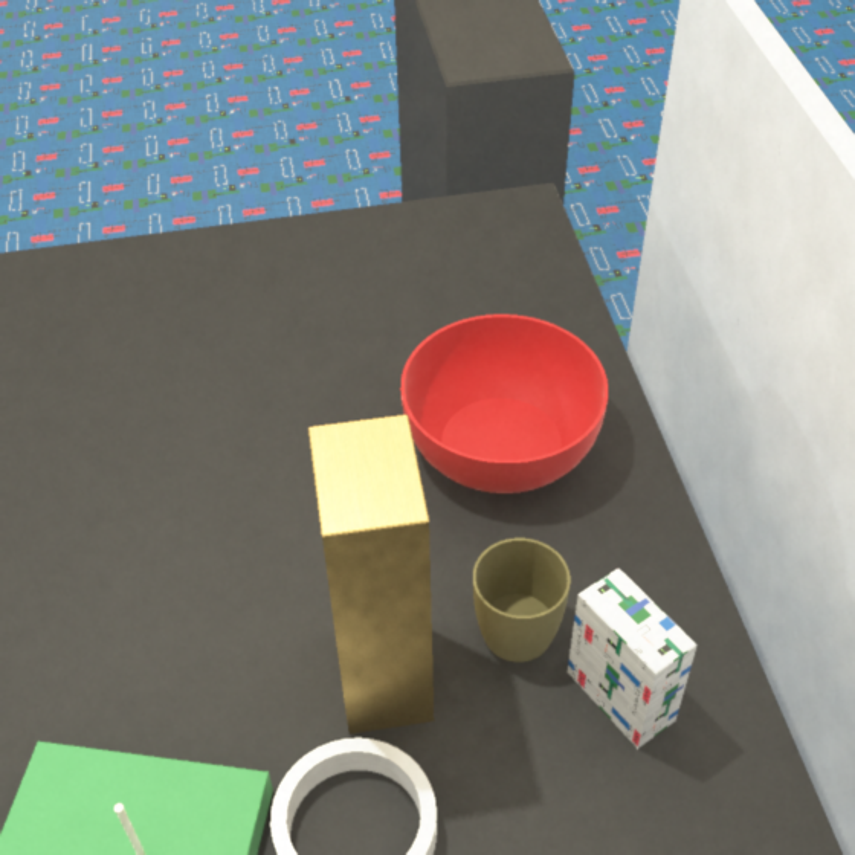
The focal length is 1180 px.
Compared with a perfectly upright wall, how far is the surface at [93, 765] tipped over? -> 90°.
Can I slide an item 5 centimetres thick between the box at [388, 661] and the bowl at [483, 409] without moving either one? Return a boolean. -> True
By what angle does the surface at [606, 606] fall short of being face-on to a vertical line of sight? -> 1°.
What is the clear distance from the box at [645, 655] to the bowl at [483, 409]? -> 11 centimetres.
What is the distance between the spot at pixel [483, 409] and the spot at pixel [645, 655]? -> 29 centimetres.
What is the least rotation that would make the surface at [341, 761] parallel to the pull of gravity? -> 1°.
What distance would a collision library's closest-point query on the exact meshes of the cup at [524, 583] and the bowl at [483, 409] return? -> 6 centimetres.
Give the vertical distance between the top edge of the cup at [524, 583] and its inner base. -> 5 centimetres.
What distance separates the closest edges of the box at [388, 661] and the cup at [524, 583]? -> 3 centimetres.
